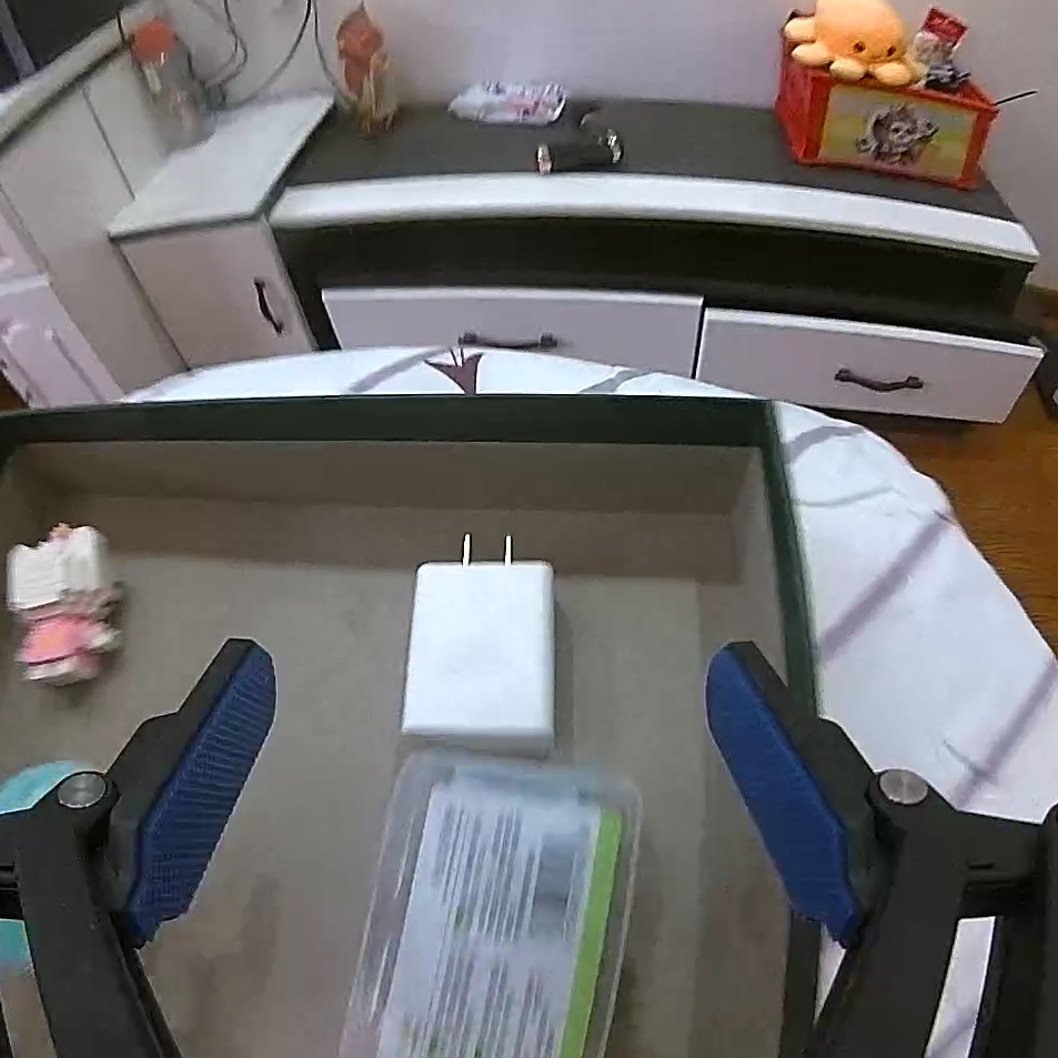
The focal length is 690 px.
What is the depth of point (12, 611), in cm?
22.4
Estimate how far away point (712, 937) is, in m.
0.144
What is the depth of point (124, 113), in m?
0.952
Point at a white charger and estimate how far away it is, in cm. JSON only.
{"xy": [484, 618], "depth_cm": 18.4}
